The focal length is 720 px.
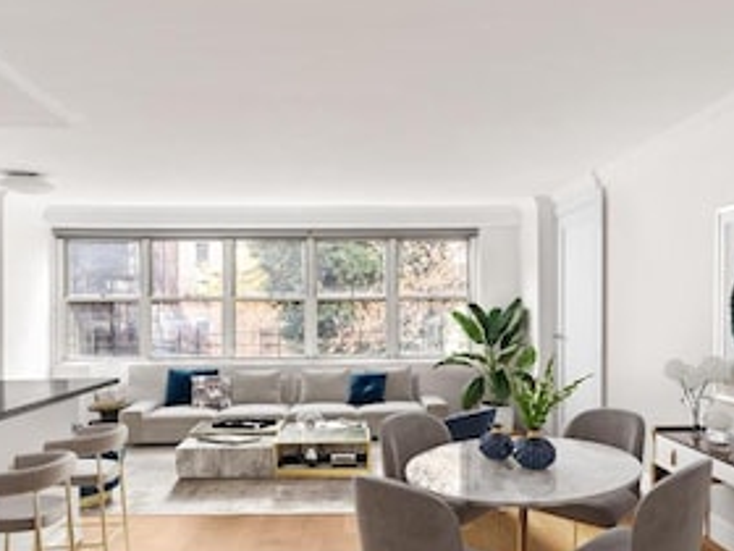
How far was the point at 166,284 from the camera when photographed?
8.08 meters

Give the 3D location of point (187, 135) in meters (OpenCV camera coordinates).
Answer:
(-1.14, -0.88, 4.67)

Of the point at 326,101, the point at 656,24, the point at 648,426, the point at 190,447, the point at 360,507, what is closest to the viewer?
the point at 360,507

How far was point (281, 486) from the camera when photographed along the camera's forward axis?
17.7 feet

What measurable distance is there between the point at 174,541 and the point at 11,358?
12.3ft

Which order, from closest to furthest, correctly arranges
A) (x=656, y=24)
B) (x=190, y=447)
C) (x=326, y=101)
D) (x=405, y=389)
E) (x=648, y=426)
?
(x=656, y=24)
(x=326, y=101)
(x=648, y=426)
(x=190, y=447)
(x=405, y=389)

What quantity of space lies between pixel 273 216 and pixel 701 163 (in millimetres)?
4779

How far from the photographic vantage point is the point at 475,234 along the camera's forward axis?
8.06 metres

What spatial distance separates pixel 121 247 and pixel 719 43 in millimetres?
6628

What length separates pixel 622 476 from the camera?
8.88 feet

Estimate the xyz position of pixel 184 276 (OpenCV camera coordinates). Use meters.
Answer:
(-2.03, 0.04, 8.08)

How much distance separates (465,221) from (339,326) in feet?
6.00

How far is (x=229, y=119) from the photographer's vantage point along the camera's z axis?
4275 mm

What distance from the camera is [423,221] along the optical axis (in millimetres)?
7964

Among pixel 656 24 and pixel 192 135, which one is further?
pixel 192 135

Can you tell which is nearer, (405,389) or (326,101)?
(326,101)

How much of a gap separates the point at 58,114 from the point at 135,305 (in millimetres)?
4309

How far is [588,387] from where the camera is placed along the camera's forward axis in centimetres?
592

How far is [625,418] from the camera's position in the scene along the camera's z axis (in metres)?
3.61

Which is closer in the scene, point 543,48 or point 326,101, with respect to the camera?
point 543,48

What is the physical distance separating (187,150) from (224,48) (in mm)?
2108

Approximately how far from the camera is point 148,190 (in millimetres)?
6805

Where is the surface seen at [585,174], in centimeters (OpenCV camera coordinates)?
(179, -81, 585)
